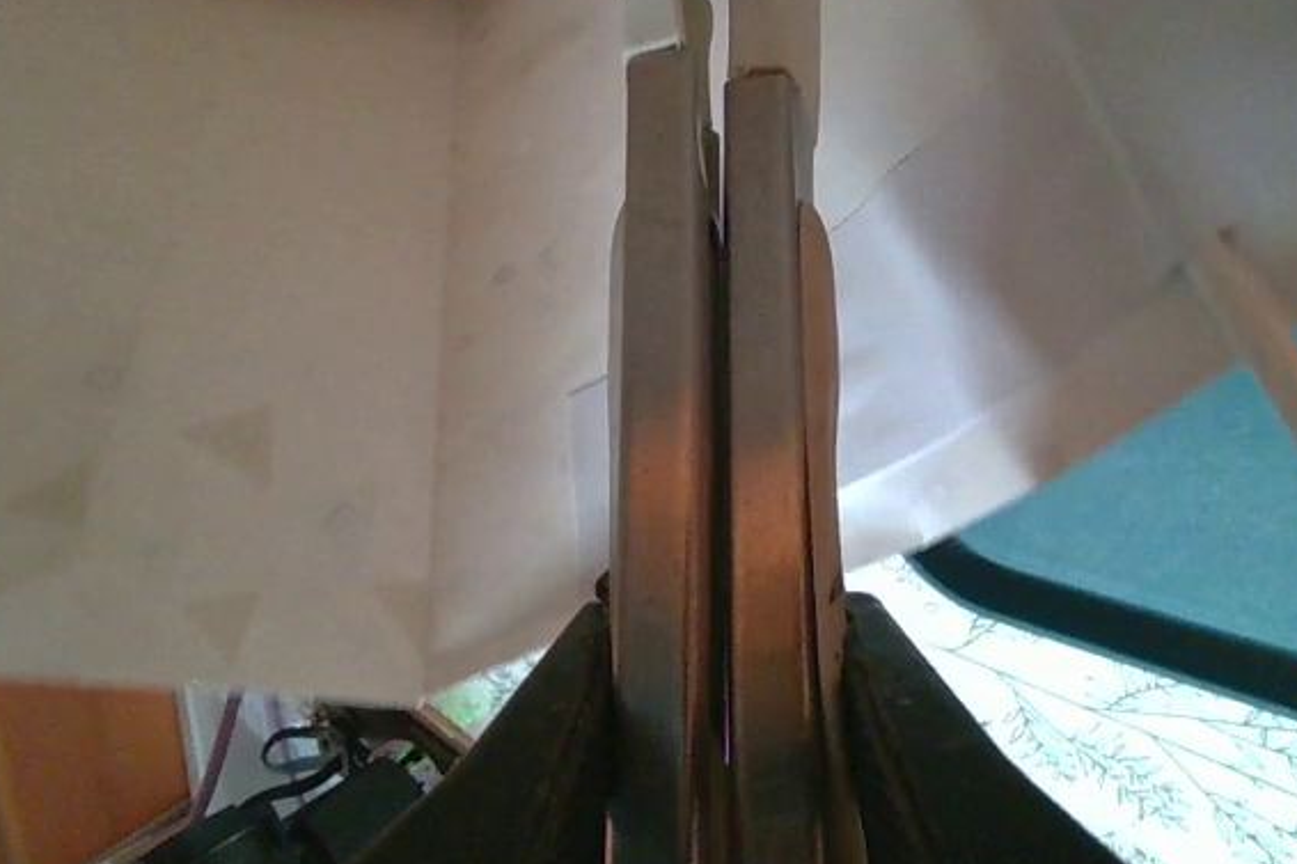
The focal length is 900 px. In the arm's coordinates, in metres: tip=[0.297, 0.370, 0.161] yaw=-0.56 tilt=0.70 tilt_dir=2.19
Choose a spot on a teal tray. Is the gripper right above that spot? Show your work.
Teal tray: pixel (1254, 542)
Where the gripper would land: (1091, 377)
Offset right in the image ≈ 0.035 m
Offset up in the image ≈ -0.036 m
Image right, in the arm's axes = (cos(yaw), sin(yaw)) = (cos(-0.56), sin(-0.56)) = (0.847, -0.531)
Image up, in the arm's axes = (-sin(yaw), cos(yaw)) = (0.531, 0.847)
Move = offset right × image right + offset up × image up = 0.035 × (0.847, -0.531) + (-0.036) × (0.531, 0.847) = (0.011, -0.049) m
Goal = tip + move = (0.297, 0.370) + (0.011, -0.049) = (0.308, 0.321) m
Distance to move = √(0.011² + (-0.049)²) = 0.050 m
Lined up (within 0.02 m)? 0.050 ≥ 0.02, so no
